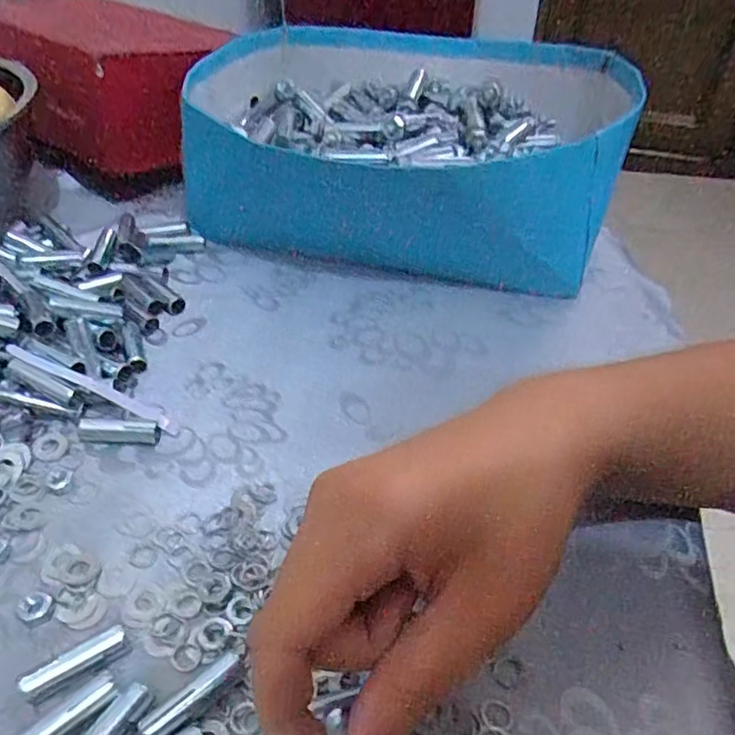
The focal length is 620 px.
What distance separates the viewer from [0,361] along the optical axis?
0.329 m

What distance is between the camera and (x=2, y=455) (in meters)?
0.293

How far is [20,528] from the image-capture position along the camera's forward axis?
26.6cm

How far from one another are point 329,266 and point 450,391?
0.146m

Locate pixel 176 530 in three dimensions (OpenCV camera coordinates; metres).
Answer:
(-0.085, 0.072, 0.267)

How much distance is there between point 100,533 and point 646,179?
39.0 centimetres

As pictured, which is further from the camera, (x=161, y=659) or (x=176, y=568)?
(x=176, y=568)

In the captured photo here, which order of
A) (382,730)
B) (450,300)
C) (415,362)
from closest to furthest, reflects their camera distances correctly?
(382,730), (415,362), (450,300)

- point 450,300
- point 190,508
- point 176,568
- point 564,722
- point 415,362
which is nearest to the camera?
point 564,722

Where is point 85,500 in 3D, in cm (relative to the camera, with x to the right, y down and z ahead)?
(-13.1, 6.2, 28.1)

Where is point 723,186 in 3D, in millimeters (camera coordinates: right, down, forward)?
(232, -116, 434)

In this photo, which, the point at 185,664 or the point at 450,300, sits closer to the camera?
the point at 185,664

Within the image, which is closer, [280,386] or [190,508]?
[190,508]

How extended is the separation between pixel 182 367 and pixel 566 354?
22.9 cm

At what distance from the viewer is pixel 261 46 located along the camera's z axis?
1.753ft

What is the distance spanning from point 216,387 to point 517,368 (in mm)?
172

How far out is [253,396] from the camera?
338mm

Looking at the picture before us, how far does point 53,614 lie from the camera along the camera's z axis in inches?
9.24

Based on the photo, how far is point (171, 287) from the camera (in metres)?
0.415

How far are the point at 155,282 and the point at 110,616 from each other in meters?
0.237

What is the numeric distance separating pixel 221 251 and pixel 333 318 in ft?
0.383

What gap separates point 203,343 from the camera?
0.378 meters

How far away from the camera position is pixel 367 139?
1.458ft
